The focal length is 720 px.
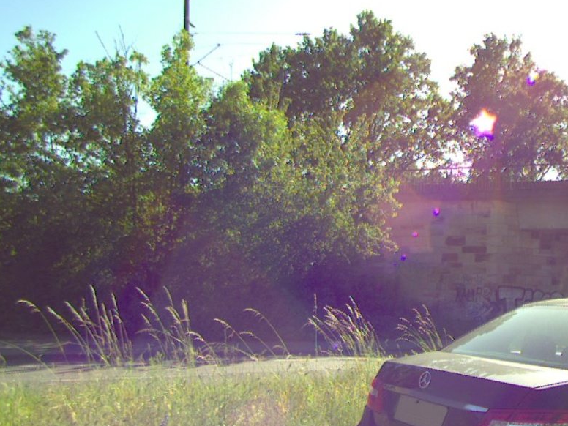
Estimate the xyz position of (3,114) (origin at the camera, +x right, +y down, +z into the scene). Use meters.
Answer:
(-9.91, -3.28, 27.72)

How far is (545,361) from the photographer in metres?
3.04

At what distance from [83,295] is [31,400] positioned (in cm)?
1998

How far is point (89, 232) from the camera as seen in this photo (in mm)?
24067

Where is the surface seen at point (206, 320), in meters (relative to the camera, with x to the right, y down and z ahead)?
(-2.61, 3.53, 24.71)

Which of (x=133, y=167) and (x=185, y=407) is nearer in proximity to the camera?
(x=185, y=407)

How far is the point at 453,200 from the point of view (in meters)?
30.2

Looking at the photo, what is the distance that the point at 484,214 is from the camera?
1167 inches

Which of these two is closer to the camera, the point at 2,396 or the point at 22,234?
the point at 2,396

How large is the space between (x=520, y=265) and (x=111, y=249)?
1653 cm

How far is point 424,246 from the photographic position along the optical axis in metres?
30.5

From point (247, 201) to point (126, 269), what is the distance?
4.87 meters

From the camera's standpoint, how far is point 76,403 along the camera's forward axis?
629cm

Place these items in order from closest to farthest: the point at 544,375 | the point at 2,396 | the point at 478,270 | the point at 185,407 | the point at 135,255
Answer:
the point at 544,375 → the point at 185,407 → the point at 2,396 → the point at 135,255 → the point at 478,270

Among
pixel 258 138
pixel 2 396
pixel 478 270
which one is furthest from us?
pixel 478 270

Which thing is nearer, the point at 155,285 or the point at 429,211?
the point at 155,285

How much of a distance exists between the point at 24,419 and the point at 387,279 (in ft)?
84.6

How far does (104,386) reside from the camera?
7158mm

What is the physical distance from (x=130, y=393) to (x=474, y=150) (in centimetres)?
4945

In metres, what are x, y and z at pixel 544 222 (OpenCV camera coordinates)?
(11.24, 0.38, 30.13)

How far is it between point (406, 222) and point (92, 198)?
13.0 metres

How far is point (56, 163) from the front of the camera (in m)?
26.4

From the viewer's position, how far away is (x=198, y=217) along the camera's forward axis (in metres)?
25.3
